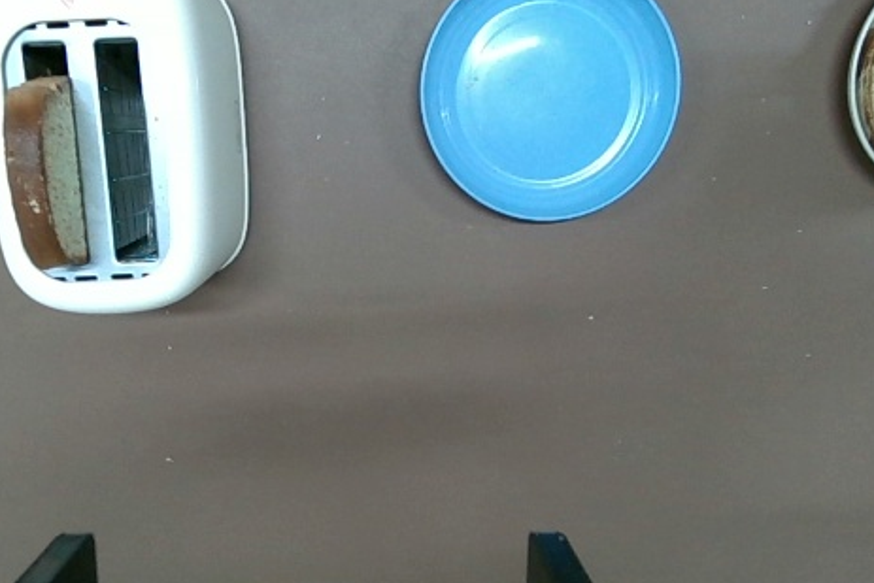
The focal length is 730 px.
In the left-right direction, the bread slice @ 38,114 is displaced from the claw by 15.6 cm left.
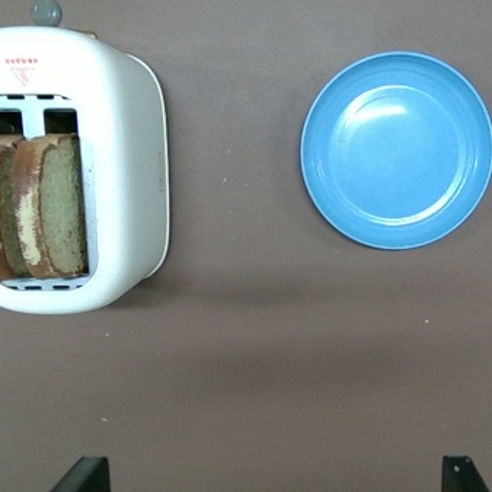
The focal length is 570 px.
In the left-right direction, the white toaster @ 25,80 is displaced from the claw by 20.4 cm left.
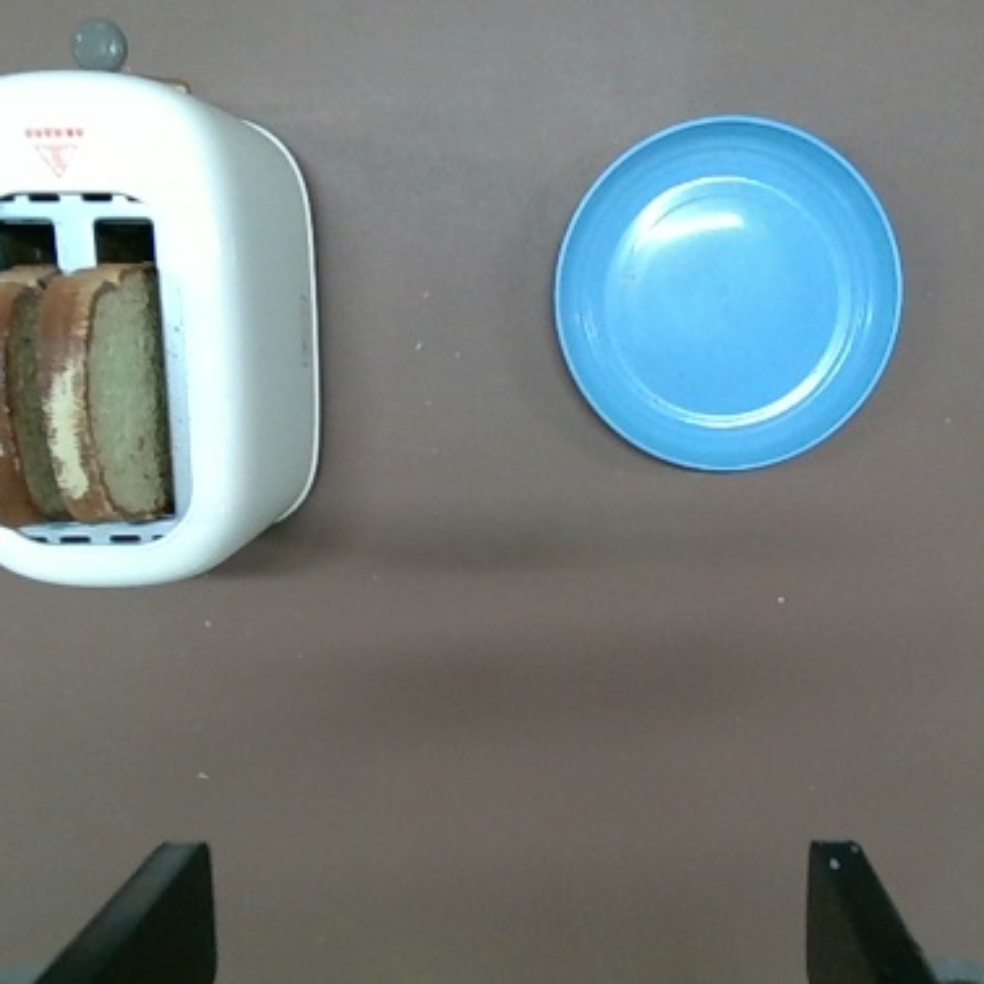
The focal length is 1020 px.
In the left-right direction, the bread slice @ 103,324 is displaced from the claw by 17.4 cm left.
